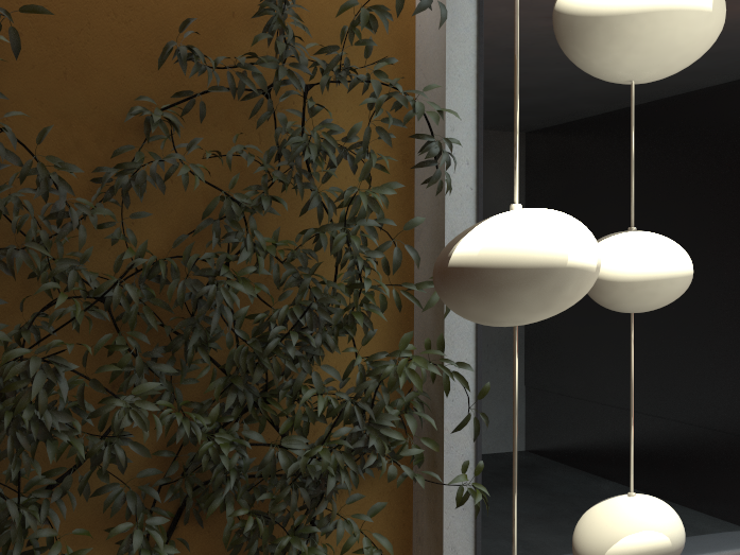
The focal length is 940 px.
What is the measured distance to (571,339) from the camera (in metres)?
8.09

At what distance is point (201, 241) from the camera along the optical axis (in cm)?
307

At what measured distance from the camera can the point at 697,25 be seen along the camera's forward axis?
0.63 meters

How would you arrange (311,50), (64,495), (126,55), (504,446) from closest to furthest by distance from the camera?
(64,495) → (126,55) → (311,50) → (504,446)

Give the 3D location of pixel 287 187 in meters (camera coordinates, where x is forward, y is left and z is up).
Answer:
(2.89, 0.25, 0.28)

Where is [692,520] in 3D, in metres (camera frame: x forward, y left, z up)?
(6.38, -2.21, -1.66)

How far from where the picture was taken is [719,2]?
2.09 feet

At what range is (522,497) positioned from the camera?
7.06 metres

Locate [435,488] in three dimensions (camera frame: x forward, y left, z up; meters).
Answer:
(3.17, -0.22, -0.71)

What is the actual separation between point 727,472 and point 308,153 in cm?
467

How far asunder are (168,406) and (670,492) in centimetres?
499

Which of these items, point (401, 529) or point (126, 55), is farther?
point (401, 529)

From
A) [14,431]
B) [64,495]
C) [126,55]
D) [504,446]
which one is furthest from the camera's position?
[504,446]

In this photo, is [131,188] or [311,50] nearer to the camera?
[131,188]

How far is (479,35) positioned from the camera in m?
3.13

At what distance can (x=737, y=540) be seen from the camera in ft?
11.8

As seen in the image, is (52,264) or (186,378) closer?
(52,264)

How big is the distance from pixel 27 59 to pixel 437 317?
4.96ft

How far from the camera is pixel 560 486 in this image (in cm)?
739

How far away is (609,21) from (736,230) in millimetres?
6042

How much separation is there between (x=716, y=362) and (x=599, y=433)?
157cm

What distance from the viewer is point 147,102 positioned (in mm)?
3003

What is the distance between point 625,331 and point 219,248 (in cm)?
499
